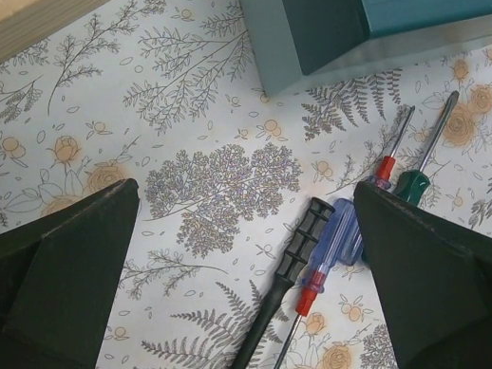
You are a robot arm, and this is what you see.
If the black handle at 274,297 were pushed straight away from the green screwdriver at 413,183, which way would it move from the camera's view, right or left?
left
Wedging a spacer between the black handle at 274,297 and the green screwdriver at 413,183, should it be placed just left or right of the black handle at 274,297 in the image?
right
